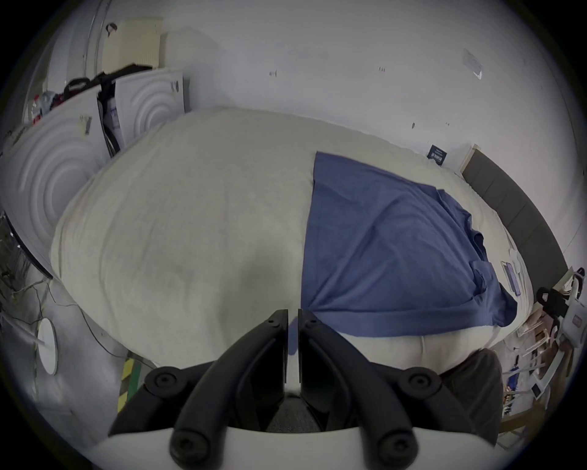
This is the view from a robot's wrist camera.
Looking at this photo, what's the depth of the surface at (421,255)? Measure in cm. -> Maybe 27.6 cm.
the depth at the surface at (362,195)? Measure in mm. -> 351 mm from the camera.
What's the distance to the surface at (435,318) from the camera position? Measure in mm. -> Somewhere near 203 mm.
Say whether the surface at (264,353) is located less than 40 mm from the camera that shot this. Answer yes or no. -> No.
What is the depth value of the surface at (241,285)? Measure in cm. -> It's roughly 19.7 cm from the lens.
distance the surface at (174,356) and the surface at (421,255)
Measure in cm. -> My estimate is 42.0 cm.
